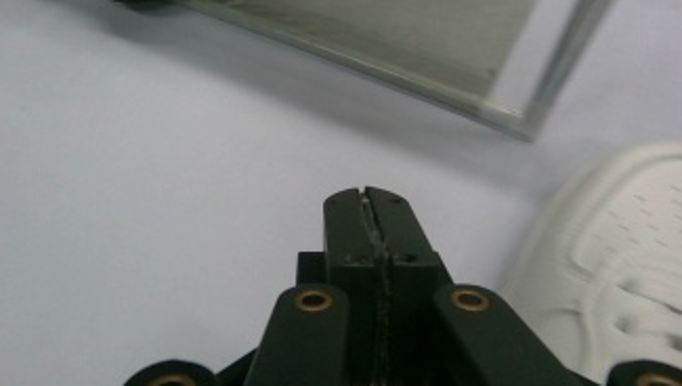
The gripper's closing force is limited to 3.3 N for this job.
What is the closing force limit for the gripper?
3.3 N

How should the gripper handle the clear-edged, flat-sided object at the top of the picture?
Grip it gently by an edge so that it doesn't get scratched or cracked.

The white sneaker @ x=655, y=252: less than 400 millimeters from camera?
yep

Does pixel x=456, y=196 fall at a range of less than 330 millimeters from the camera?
yep

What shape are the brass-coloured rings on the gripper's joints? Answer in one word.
Round

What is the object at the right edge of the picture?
A white shoe

